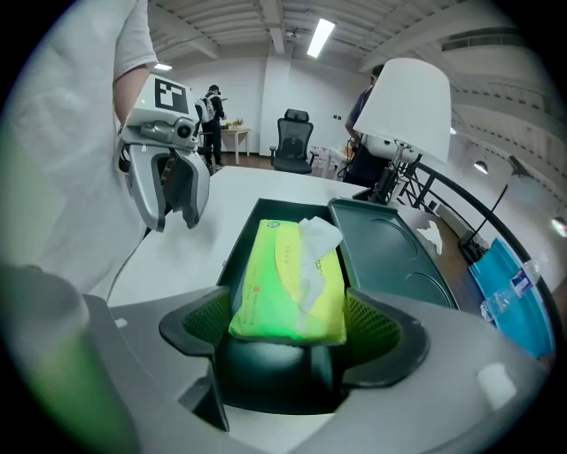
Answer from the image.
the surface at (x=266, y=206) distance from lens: 0.23 metres
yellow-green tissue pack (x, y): (x=288, y=285)
